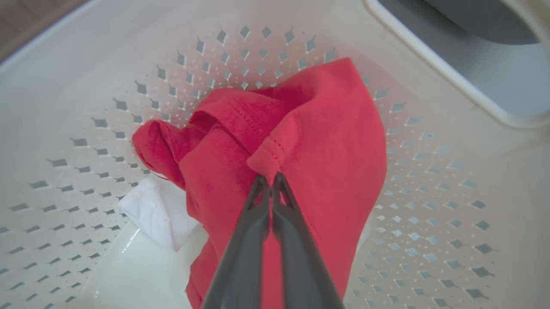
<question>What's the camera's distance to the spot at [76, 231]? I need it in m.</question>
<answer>Looks like 0.16 m.</answer>
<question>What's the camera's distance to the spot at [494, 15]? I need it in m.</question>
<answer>Looks like 0.18 m.</answer>
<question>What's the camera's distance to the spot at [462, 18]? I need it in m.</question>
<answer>Looks like 0.20 m.</answer>
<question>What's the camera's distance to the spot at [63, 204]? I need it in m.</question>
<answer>Looks like 0.14 m.</answer>
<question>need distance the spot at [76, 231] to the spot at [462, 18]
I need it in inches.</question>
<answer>They're about 16 in apart.</answer>
